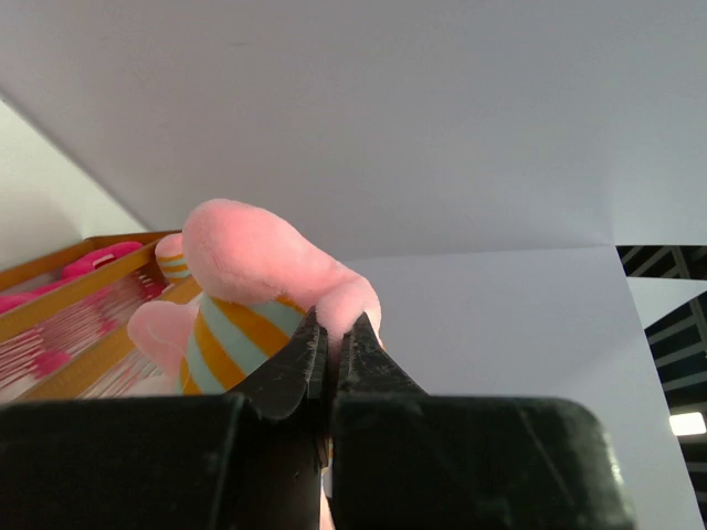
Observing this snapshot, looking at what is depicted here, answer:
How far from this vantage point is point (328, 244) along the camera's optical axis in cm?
90.6

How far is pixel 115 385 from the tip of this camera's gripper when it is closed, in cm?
23.7

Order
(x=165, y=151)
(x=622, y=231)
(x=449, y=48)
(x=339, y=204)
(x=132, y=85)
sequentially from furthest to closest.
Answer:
(x=622, y=231) → (x=339, y=204) → (x=165, y=151) → (x=132, y=85) → (x=449, y=48)

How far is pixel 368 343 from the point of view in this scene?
108 mm

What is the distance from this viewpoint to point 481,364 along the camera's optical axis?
2.708ft

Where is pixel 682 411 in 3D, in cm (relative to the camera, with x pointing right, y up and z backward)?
(209.3, -90.1, -274.9)

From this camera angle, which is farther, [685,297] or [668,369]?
[668,369]

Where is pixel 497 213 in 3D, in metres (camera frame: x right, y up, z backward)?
(0.263, 0.107, -0.805)

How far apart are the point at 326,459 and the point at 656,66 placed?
608 mm

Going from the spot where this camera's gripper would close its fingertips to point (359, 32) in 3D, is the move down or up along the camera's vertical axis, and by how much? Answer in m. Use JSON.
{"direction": "up", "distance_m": 0.281}

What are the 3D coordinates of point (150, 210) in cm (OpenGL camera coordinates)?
(-37.4, 11.1, -78.1)

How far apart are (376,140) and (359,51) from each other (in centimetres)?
15.0

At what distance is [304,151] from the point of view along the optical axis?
651mm

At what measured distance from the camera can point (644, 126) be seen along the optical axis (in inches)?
23.29

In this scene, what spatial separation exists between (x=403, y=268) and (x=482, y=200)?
9.54 inches

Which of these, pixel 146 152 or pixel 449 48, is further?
pixel 146 152

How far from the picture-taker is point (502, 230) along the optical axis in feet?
2.821

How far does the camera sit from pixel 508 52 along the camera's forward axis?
1.617 ft

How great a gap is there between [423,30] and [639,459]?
75.3 centimetres

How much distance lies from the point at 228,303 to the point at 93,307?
44.7 cm

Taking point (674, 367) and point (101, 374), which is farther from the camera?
point (674, 367)

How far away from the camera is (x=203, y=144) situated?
63.1cm

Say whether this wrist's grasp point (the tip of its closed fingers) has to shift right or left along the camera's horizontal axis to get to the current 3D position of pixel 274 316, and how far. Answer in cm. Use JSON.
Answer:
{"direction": "left", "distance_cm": 2.2}

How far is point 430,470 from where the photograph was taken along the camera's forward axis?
1.20 inches

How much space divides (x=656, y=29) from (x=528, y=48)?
13.0cm

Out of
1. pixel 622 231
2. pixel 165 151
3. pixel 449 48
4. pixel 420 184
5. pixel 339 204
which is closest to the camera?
pixel 449 48

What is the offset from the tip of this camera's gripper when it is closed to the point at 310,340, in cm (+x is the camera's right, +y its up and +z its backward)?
(-0.6, -0.2, 3.8)
